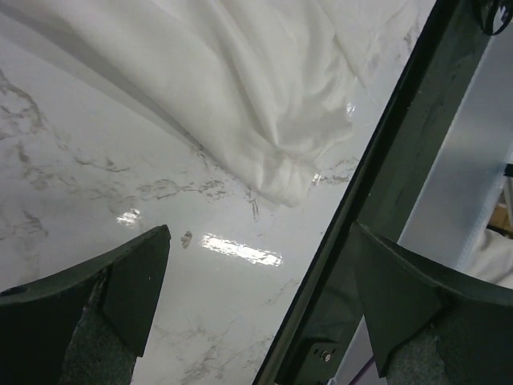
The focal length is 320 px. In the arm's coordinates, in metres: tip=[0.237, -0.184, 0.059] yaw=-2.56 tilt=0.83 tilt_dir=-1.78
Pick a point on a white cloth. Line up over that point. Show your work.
White cloth: pixel (253, 75)
Spot straight below the gripper: (202, 200)
Error right in the picture ≈ 0.019 m
Error up in the picture ≈ 0.070 m
Picture right, in the arm's axes = (cos(yaw), sin(yaw)) = (cos(-2.56), sin(-2.56)) = (-0.836, -0.549)
Picture up, in the arm's axes = (-sin(yaw), cos(yaw)) = (0.549, -0.836)
Move = error right · picture right + error up · picture up = 0.019 · (-0.836, -0.549) + 0.070 · (0.549, -0.836) = (0.023, -0.069) m
New position = tip + move = (0.237, -0.184) + (0.023, -0.069) = (0.260, -0.253) m
Length of the move = √(0.023² + (-0.069)²) = 0.073 m
Lined up to begin with (within 0.02 m)? 0.073 ≥ 0.02, so no
